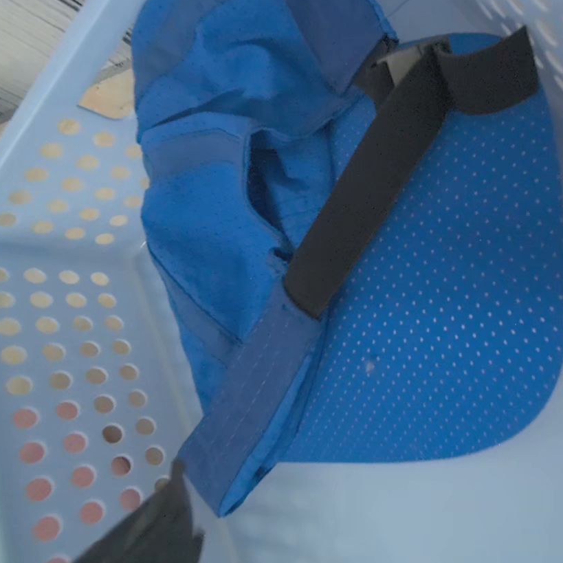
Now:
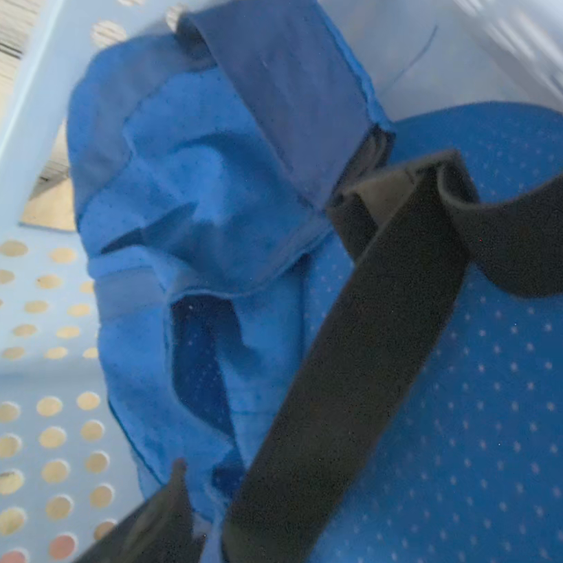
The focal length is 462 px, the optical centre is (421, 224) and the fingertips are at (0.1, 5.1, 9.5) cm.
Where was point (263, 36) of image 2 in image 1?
out of view
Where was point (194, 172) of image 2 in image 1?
[245, 64]
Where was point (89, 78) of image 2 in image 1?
out of view
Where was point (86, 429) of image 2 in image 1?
[101, 298]
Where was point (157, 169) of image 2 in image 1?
[216, 59]
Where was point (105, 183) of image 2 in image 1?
[164, 71]
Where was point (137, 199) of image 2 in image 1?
[191, 85]
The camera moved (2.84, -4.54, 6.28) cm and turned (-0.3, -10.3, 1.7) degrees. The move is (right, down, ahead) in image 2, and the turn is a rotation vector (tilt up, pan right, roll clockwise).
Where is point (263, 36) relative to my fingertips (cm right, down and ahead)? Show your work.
Match in image 1: out of view, so can't triangulate
Estimated depth ≈ 11.8 cm
Right of the camera ≈ -4.0 cm
Down from the camera ≈ -4.5 cm
Offset = (right, down, depth) − fingertips = (-4.0, -4.5, 11.8) − (0.1, 5.1, 9.5) = (-4.1, -9.6, 2.3) cm
Is that point where the fingertips would close? no
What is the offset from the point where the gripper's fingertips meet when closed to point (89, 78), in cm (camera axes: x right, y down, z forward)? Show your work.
Match in image 1: out of view, so can't triangulate
Estimated depth ≈ 12.4 cm
Right of the camera ≈ -8.9 cm
Down from the camera ≈ -3.7 cm
Offset = (right, down, depth) − fingertips = (-8.9, -3.7, 12.4) − (0.1, 5.1, 9.5) = (-9.0, -8.8, 2.9) cm
Is that point where the fingertips would close? no
